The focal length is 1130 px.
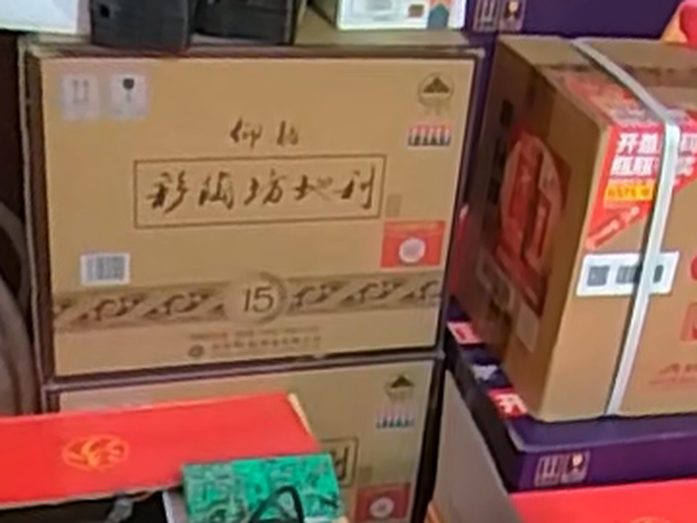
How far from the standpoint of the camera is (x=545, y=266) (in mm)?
997

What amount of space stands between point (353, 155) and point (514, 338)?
0.22 metres

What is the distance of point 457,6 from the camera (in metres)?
1.02

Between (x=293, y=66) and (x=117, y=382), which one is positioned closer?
(x=293, y=66)

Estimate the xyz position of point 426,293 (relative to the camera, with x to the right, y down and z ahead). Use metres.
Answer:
(0.076, 0.031, 1.088)

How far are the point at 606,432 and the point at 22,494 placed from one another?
0.50 meters

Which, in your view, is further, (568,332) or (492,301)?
(492,301)

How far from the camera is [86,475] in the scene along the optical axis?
946 mm

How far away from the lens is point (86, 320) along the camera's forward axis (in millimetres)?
1008

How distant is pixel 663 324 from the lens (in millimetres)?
984

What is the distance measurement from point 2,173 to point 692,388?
78.7 centimetres

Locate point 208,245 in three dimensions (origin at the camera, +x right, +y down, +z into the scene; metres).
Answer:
(-0.124, -0.015, 1.009)

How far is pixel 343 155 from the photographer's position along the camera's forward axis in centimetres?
100.1

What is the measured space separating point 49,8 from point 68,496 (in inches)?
15.24

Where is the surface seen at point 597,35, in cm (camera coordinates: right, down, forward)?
(24.2, -21.9, 109.0)

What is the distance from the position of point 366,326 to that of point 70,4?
0.41m

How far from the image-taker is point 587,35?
42.41 inches

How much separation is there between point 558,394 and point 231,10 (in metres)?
0.44

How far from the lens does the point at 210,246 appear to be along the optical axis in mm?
1010

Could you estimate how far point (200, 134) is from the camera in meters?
0.95

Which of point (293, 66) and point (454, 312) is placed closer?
point (293, 66)
